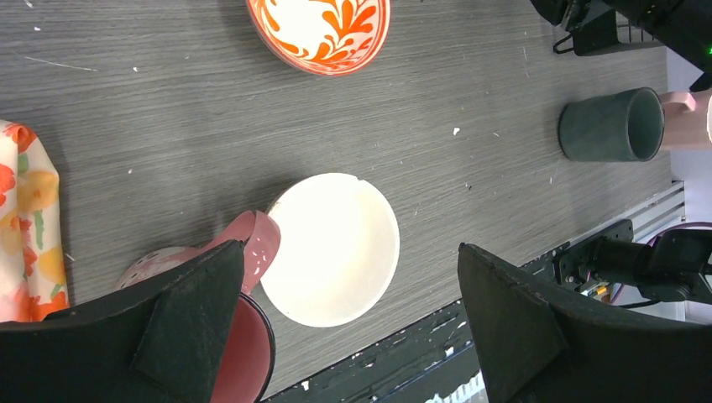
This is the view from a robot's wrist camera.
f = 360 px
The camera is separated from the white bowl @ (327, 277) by 0.316 m.
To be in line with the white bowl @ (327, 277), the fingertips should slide 0.022 m to the left.
